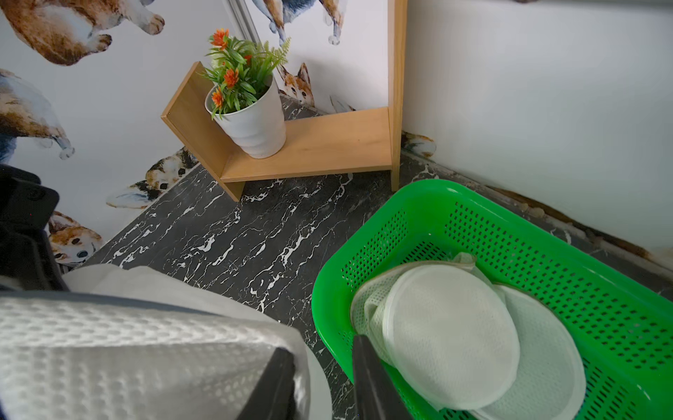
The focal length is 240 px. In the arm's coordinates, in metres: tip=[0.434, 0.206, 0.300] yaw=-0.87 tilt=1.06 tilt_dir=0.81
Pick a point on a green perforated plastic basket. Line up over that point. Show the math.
Green perforated plastic basket: pixel (435, 221)
Where the gripper would land: (368, 370)
Gap right in the image ~ 0.127 m
Gap up in the image ~ 0.192 m
Image right, in the arm's axes = (cos(yaw), sin(yaw)) = (cos(-0.87), sin(-0.87)) = (0.645, -0.764)
Image up, in the arm's axes = (-sin(yaw), cos(yaw)) = (0.764, 0.645)
Move = gap right * image right + gap up * image up = 0.127 * (0.645, -0.764) + 0.192 * (0.764, 0.645) = (0.229, 0.027) m
Target = tip + move = (0.434, 0.206) + (0.229, 0.027) = (0.663, 0.233) m
Length of the move = sqrt(0.229**2 + 0.027**2) = 0.231 m
Lined up to begin with (within 0.02 m)? 0.231 >= 0.02, so no
